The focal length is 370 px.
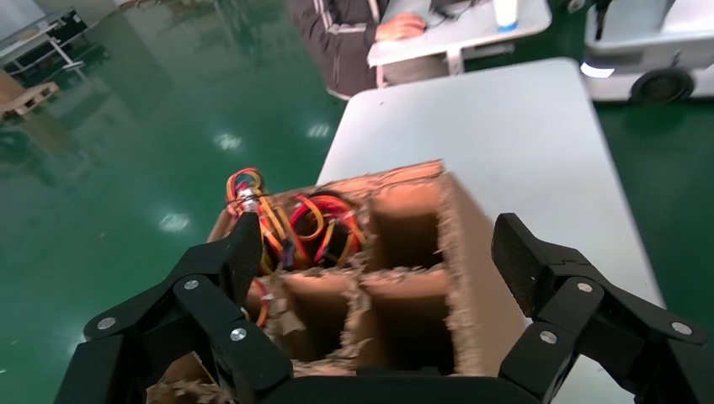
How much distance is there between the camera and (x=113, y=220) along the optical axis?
2354mm

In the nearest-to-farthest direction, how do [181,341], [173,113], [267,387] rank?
1. [267,387]
2. [181,341]
3. [173,113]

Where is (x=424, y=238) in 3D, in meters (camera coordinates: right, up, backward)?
(0.079, -0.038, -0.429)

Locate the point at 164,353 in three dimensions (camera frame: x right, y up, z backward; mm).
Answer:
(-54, -41, -101)

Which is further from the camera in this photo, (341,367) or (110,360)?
(341,367)

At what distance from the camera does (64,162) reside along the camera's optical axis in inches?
117.18

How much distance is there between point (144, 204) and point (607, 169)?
2.54m

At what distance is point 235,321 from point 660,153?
72.61 inches

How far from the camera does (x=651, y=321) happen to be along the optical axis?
0.09 metres

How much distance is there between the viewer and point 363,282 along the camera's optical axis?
0.32 m

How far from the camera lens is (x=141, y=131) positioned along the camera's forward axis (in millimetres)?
2995

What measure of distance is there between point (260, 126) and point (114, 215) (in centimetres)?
112.2

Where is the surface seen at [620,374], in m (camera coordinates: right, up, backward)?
(0.073, -0.047, -0.100)

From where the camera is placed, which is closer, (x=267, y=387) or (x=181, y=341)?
(x=267, y=387)

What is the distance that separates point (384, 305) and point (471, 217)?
11.5cm

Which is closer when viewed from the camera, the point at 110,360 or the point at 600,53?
the point at 110,360

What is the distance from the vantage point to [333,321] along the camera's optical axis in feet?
1.25

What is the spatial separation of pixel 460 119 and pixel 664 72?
1.13 metres

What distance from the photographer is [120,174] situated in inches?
105.12

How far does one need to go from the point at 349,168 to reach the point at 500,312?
59.6 centimetres

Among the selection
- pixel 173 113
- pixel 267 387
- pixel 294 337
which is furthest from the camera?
pixel 173 113

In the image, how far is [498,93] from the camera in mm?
871

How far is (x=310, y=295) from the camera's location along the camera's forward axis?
1.173 ft
